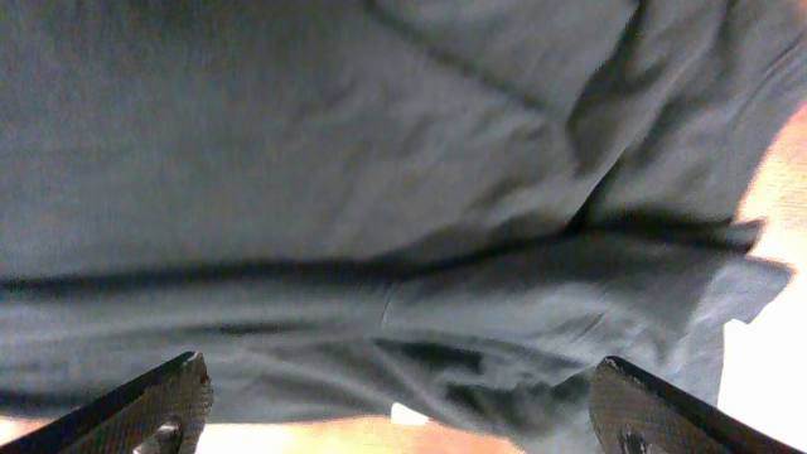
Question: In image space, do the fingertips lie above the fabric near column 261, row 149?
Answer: No.

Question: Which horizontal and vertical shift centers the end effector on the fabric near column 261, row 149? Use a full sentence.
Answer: Getting the TCP in line with the fabric near column 261, row 149 takes 8.5 cm left and 1.1 cm up.

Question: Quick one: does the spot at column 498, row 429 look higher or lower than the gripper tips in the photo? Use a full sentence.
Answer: In the photo, the spot at column 498, row 429 appears lower than the gripper tips.

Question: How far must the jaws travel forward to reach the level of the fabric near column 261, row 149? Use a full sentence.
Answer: Along the tool axis, the fabric near column 261, row 149 sits beyond the tool tip by 17.1 cm.

